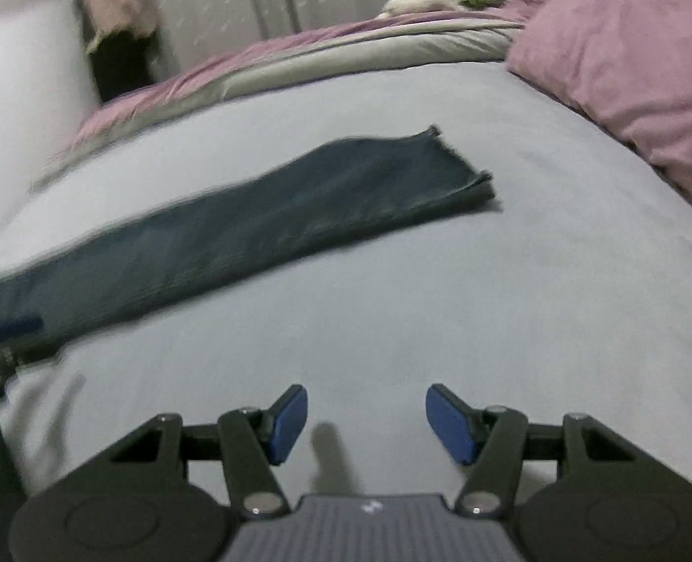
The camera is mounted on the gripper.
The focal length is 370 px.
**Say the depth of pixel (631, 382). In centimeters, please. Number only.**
13.3

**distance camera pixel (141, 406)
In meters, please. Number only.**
0.192

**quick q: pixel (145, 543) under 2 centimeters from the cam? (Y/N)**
N

